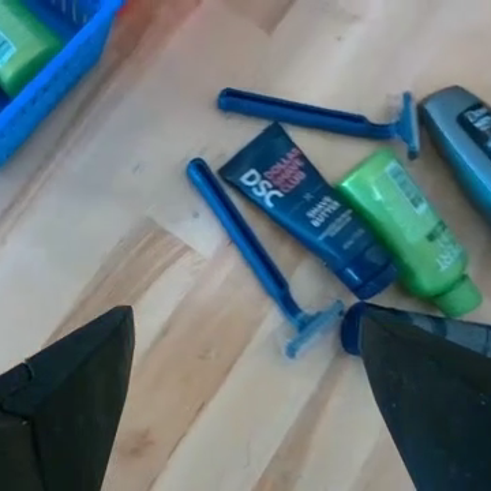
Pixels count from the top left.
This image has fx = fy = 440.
Q1. In the camera view, does sliding the blue razor at pixel (236, 101) away from the green tube at pixel (378, 188) mean moving it left or right?
A1. left

Q2. Suppose the image is rotated 180 degrees. Which of the blue razor at pixel (236, 101) or the green tube at pixel (378, 188) would end up nearer the bottom edge?
A2. the blue razor

Q3. Going straight to the blue razor at pixel (236, 101) from the green tube at pixel (378, 188), does the wrist move toward the image's left or right side?
A3. left

